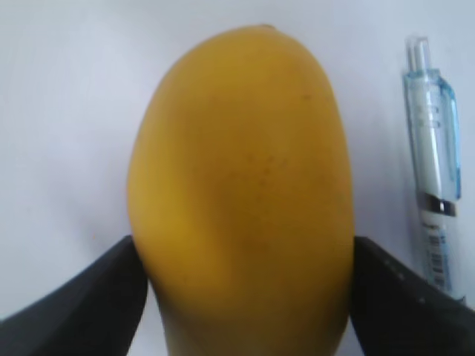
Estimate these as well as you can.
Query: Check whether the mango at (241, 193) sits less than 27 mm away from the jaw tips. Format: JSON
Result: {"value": false}
